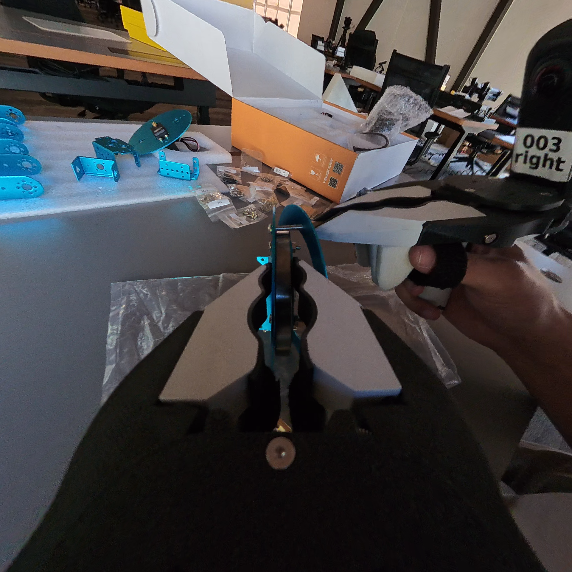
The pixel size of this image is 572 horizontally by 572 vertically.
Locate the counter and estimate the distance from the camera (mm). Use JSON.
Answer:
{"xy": [77, 263], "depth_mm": 234}

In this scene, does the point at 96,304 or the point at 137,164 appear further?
the point at 137,164

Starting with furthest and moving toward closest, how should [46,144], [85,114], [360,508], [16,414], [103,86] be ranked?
1. [85,114]
2. [103,86]
3. [46,144]
4. [16,414]
5. [360,508]

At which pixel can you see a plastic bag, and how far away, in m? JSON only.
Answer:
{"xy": [161, 306], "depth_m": 0.221}

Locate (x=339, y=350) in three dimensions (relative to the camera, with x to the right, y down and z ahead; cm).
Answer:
(1.7, 2.1, 7.8)

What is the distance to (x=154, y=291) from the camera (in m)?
0.23

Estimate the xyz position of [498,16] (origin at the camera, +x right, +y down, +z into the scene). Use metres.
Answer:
(3.671, -4.655, 4.151)

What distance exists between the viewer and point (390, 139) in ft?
1.72

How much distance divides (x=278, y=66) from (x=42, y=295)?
0.83 m

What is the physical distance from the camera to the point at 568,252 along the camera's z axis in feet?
5.18

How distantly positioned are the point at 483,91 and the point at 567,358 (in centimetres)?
448.0

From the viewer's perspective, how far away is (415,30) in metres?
4.80

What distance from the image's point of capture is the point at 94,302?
0.21 meters

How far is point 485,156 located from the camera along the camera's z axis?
3.89 metres

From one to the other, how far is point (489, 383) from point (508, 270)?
0.502 feet

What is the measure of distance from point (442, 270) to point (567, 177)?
9.4 centimetres

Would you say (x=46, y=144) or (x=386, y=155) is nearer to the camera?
(x=46, y=144)

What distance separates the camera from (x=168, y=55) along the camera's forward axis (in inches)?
41.04

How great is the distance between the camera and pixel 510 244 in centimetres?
14.0
